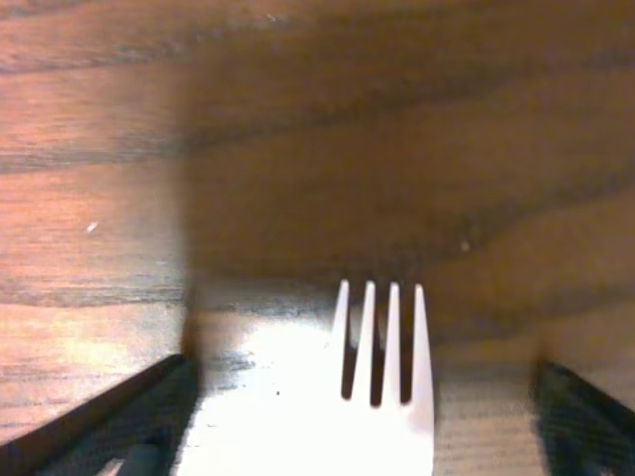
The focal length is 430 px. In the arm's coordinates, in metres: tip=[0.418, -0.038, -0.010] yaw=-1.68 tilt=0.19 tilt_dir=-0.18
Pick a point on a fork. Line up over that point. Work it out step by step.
Fork: pixel (380, 443)
Going straight down, the gripper lands at: (361, 382)
Offset right in the image ≈ 0.005 m
Offset up in the image ≈ -0.017 m
Image right, in the arm's axes = (cos(yaw), sin(yaw)) = (cos(-1.68), sin(-1.68)) = (-0.109, -0.994)
Image up, in the arm's axes = (-sin(yaw), cos(yaw)) = (0.994, -0.109)
Move = offset right * image right + offset up * image up = 0.005 * (-0.109, -0.994) + (-0.017) * (0.994, -0.109) = (-0.017, -0.003) m
New position = tip + move = (0.418, -0.038) + (-0.017, -0.003) = (0.401, -0.041) m
Distance to move = sqrt((-0.017)^2 + (-0.003)^2) = 0.017 m
Lined up to begin with (within 0.02 m)? 0.017 < 0.02, so yes
